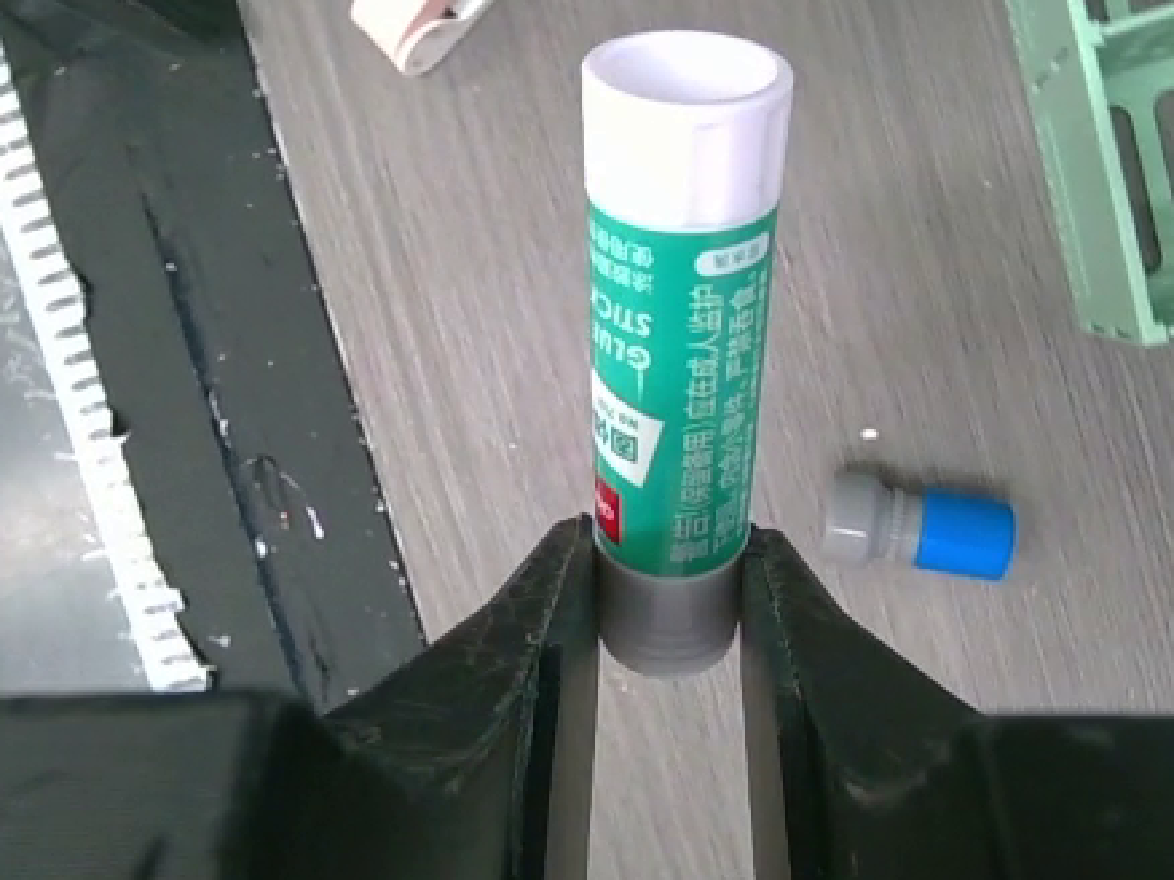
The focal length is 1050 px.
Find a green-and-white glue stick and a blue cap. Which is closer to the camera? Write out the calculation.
Green-and-white glue stick: at (687, 108), depth ~ 9.1 cm
Blue cap: at (968, 537), depth ~ 35.3 cm
Depths: 9.1 < 35.3
Closer: green-and-white glue stick
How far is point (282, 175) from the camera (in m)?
0.40
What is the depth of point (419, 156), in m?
0.40
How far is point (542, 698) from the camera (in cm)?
8.9
